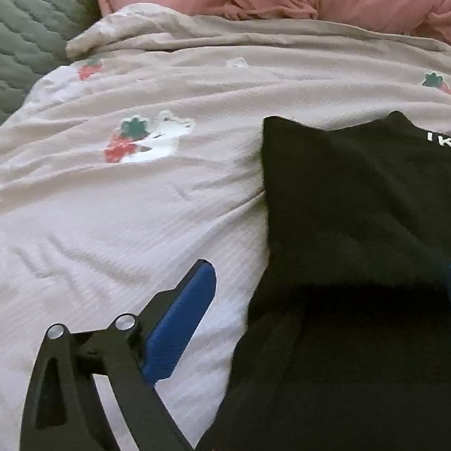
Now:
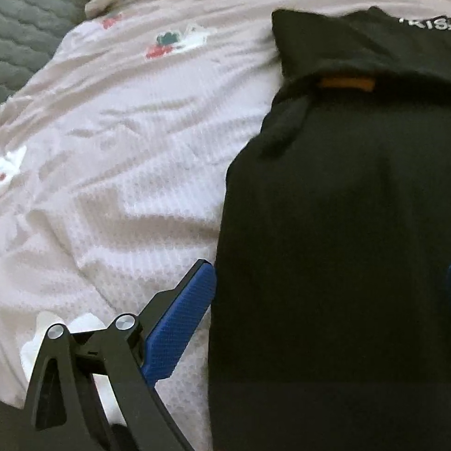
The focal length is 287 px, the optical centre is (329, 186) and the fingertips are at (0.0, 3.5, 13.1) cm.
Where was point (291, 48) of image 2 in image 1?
[281, 199]
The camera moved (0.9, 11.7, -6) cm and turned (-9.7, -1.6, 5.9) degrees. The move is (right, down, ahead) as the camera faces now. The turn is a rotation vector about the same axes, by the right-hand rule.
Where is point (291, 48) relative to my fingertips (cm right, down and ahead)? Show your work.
Same point in image 1: (281, 199)
Lens distortion: too large to triangulate
Depth by eye ~ 26.0 cm
Right of the camera ~ -3.8 cm
Down from the camera ~ -13.6 cm
Offset = (right, down, depth) - fingertips = (-3.8, -13.6, 26.0) - (0.0, 3.5, 13.1) = (-3.8, -17.1, 12.9) cm
Is that point where the fingertips would close? no
